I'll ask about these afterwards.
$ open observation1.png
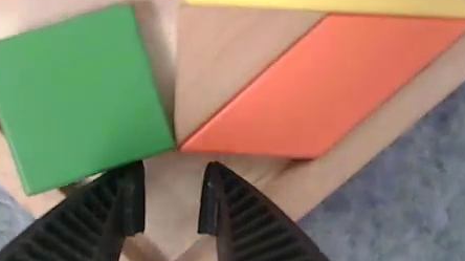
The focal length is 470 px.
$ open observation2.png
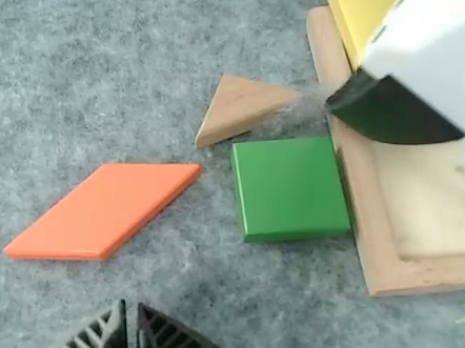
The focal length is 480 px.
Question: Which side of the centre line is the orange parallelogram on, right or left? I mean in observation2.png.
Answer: left

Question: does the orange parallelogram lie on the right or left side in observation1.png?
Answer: right

